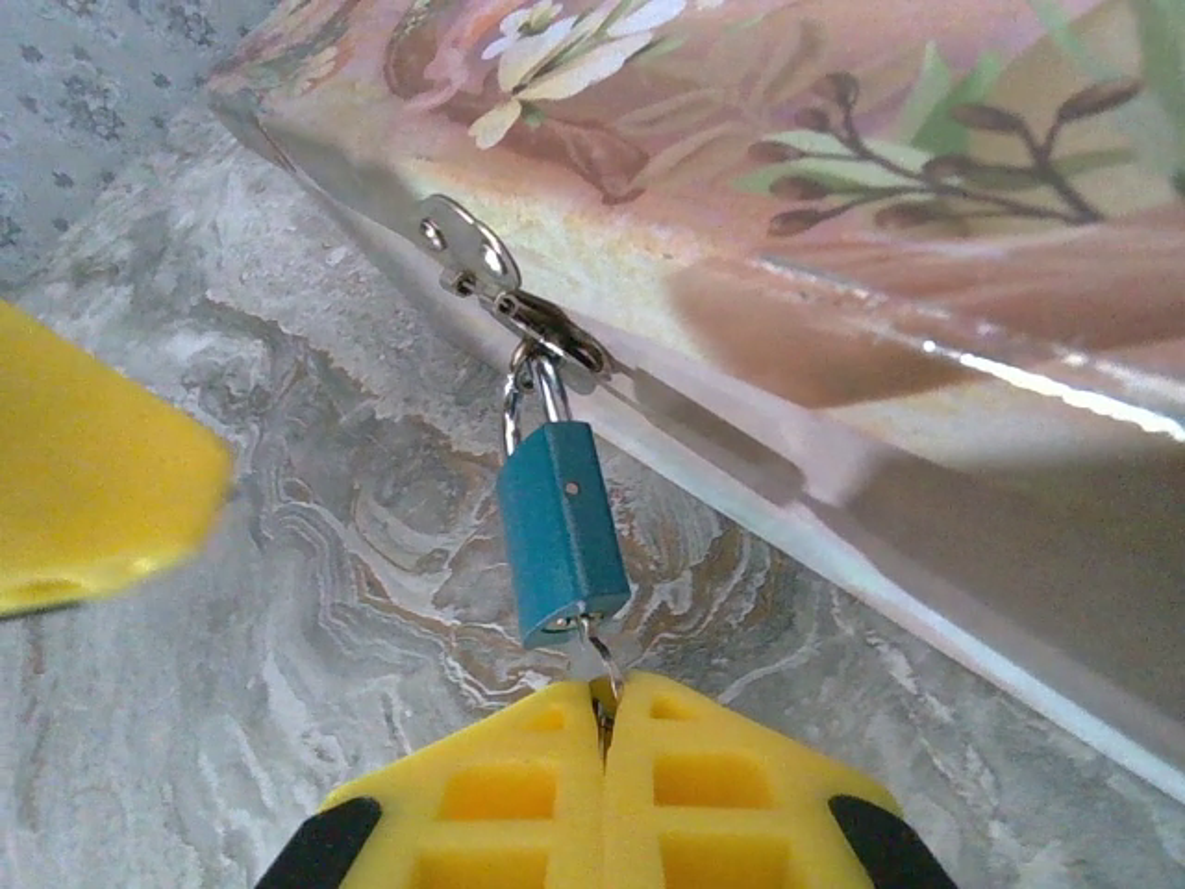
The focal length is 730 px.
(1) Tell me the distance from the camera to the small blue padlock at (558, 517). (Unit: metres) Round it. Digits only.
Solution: 0.09
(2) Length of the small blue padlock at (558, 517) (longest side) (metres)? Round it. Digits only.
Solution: 0.04
